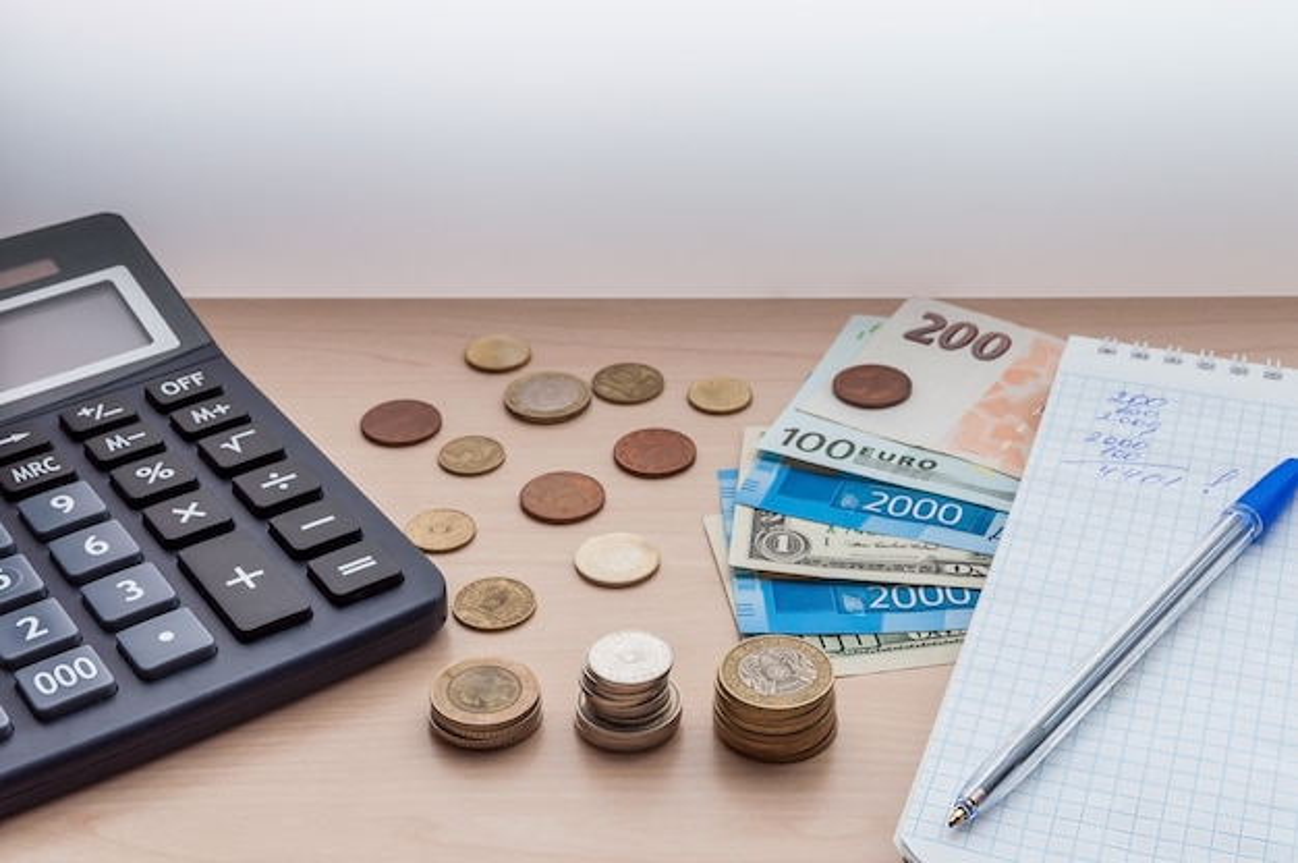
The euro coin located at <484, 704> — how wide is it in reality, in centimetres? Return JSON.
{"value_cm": 3}
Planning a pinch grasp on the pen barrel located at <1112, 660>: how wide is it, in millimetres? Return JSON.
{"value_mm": 9}
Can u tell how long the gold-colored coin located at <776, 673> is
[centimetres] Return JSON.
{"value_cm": 3}
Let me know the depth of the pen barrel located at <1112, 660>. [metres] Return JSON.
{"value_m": 0.63}
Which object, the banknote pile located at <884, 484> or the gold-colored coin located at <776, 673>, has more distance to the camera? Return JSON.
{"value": "banknote pile"}
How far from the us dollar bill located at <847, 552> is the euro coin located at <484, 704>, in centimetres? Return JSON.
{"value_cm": 12}
